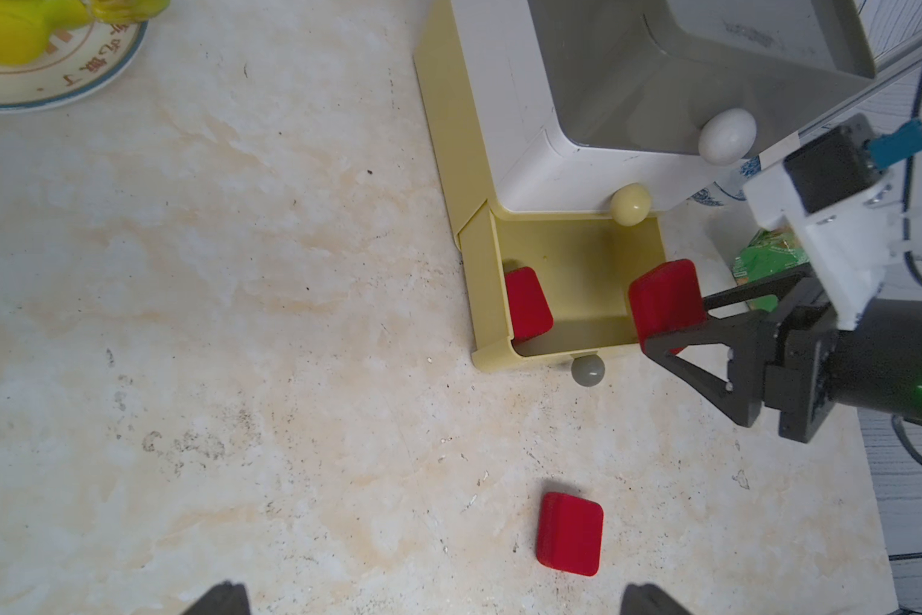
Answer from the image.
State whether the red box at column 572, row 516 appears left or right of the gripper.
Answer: Right
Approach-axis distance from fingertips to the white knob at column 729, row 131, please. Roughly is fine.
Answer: 207 millimetres
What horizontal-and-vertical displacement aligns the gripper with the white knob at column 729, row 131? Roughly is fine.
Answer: Right: 181 millimetres and up: 94 millimetres
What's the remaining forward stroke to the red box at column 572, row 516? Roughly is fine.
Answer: 188 millimetres
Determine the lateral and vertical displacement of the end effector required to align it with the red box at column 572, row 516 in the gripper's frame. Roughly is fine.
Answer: Right: 127 millimetres and down: 174 millimetres
